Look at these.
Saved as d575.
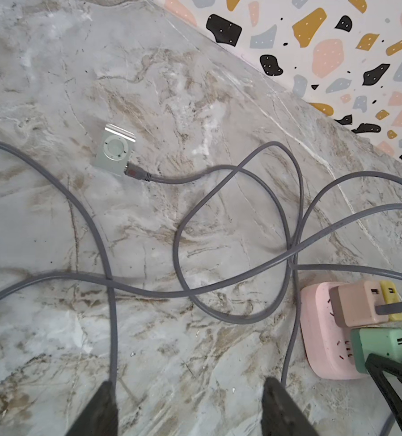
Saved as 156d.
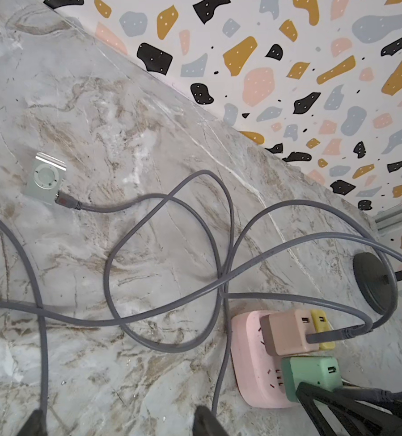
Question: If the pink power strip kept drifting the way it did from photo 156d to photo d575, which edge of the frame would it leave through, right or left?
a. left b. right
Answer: b

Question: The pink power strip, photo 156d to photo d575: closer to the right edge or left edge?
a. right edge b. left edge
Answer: a

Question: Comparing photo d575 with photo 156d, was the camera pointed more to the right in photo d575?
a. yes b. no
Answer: b

